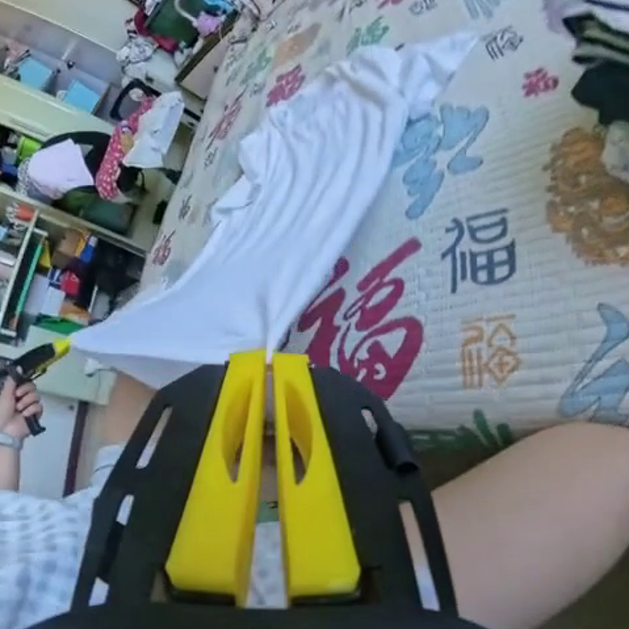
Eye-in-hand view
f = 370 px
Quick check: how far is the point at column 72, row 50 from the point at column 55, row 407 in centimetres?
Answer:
Approx. 309.4 cm
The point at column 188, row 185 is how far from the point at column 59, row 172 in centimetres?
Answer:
Approx. 123.3 cm
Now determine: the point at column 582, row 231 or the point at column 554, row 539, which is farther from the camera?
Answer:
The point at column 582, row 231
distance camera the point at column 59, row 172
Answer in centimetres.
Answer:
Approx. 170.1 cm
